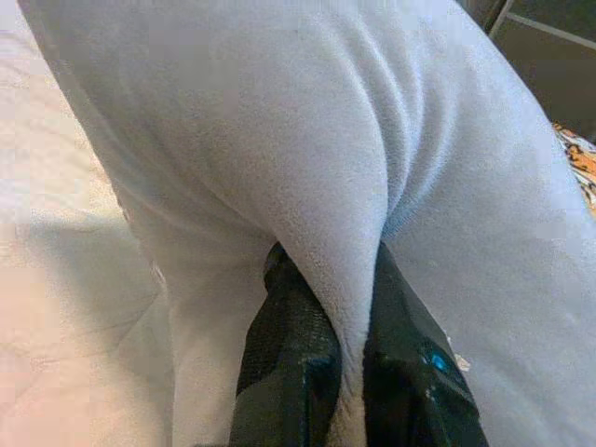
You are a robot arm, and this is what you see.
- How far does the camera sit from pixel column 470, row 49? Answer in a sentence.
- Relative to the camera, pixel column 470, row 49 sits at a depth of 105 mm.
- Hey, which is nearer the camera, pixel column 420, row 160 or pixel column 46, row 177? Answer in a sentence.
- Of pixel column 420, row 160 and pixel column 46, row 177, nearest the camera position is pixel column 420, row 160.
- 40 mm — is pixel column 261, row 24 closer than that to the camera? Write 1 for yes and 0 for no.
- 0
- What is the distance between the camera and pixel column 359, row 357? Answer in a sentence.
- The distance from the camera to pixel column 359, row 357 is 61 mm.
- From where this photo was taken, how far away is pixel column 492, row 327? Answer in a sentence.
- The estimated depth of pixel column 492, row 327 from the camera is 95 mm.
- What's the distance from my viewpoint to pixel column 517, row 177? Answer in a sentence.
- Seen from the camera, pixel column 517, row 177 lies at a depth of 103 mm.
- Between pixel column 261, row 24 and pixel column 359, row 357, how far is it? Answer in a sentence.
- Measured point to point, pixel column 359, row 357 and pixel column 261, row 24 are 67 mm apart.
